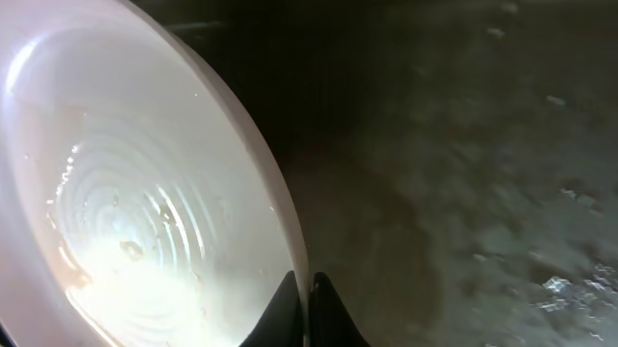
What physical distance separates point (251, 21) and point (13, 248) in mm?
157

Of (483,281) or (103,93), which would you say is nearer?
(103,93)

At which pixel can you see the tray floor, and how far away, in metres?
(465, 143), 0.129 metres

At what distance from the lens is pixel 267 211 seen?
9.7cm

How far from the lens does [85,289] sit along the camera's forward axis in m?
0.144

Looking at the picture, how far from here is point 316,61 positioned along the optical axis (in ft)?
0.494

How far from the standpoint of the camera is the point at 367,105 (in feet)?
0.471

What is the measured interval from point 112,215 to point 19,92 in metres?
0.060

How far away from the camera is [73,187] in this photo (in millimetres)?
130

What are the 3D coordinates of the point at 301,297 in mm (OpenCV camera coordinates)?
(-2, 32, 82)

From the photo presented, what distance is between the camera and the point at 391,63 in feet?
0.446

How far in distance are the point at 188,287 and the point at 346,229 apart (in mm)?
77

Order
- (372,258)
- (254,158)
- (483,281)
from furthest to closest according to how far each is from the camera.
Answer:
(372,258)
(483,281)
(254,158)

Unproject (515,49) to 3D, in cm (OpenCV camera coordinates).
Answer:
(7.7, -4.6, 11.7)

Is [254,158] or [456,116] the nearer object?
[254,158]

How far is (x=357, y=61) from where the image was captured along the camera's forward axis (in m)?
0.142

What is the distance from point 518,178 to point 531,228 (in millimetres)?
20

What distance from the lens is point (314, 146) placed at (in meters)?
0.158
